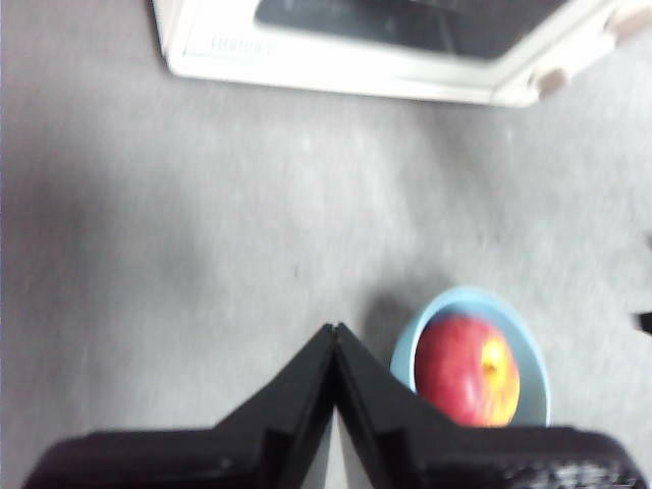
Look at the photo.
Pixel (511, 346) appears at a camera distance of 34.1 centimeters.
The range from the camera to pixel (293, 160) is 35.6 centimeters.
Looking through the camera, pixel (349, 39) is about 31.7 centimeters away.
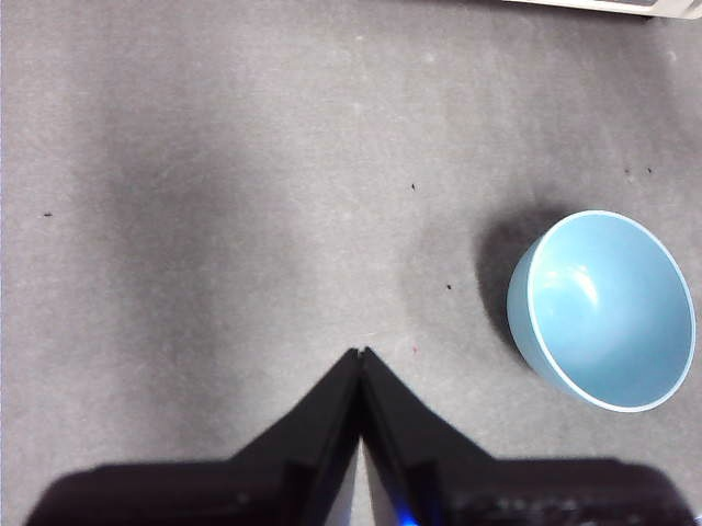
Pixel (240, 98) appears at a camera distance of 31.9 centimeters.
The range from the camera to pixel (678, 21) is 46.8 centimeters.
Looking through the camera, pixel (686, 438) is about 35.9 centimeters away.
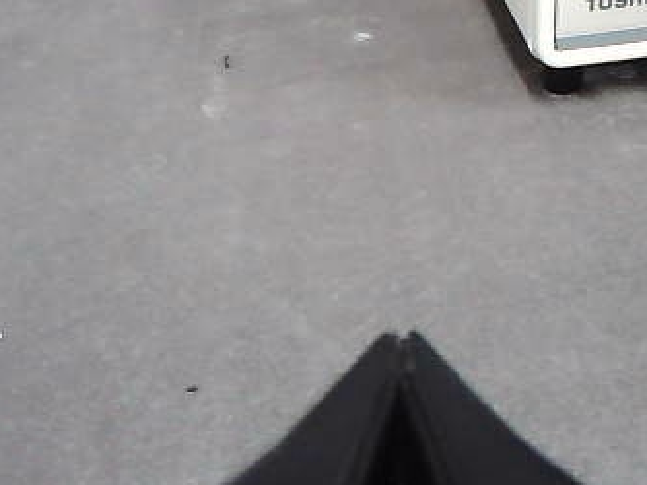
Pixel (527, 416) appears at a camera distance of 26.5 centimeters.
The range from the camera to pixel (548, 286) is 30.8 centimeters.
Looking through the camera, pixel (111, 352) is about 31.2 centimeters away.
